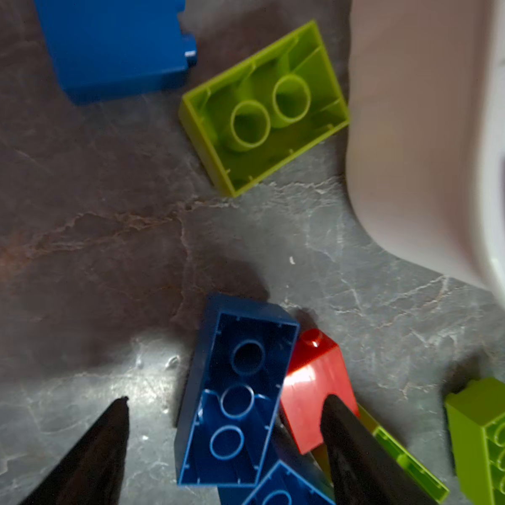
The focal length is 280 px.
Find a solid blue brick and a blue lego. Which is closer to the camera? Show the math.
Solid blue brick: pixel (294, 482), depth ≈ 12.2 cm
Blue lego: pixel (120, 51), depth ≈ 8.4 cm
Comparison: 8.4 < 12.2
Closer: blue lego
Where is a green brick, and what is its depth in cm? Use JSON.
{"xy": [264, 111], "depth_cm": 9.0}
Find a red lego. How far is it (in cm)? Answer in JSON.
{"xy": [317, 377], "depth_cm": 11.9}
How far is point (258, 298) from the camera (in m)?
0.124
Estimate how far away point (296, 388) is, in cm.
11.7
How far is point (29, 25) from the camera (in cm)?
9.0
